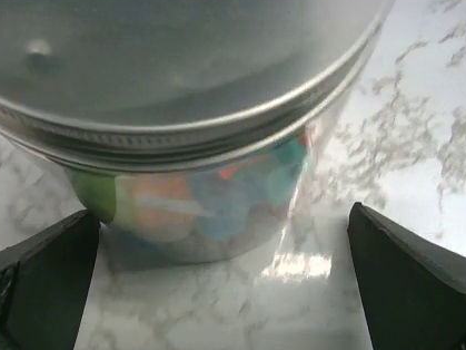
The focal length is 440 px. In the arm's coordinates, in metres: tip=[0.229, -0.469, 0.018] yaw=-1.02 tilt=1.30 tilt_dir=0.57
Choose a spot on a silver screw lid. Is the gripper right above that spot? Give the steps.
Silver screw lid: pixel (144, 7)
Going straight down, the gripper lands at: (222, 219)
Gap right in the picture ≈ -0.005 m
Gap up in the picture ≈ 0.004 m
Picture right, in the arm's axes = (cos(yaw), sin(yaw)) = (cos(-1.02), sin(-1.02)) = (0.523, -0.852)
Picture up, in the arm's axes = (-sin(yaw), cos(yaw)) = (0.852, 0.523)
Move = gap right × picture right + gap up × picture up = -0.005 × (0.523, -0.852) + 0.004 × (0.852, 0.523) = (0.001, 0.006) m
Target = tip + move = (0.229, -0.469) + (0.001, 0.006) = (0.230, -0.463) m
Distance to move = √(0.001² + 0.006²) = 0.006 m
Lined up (within 0.02 m)? 0.006 < 0.02, so yes
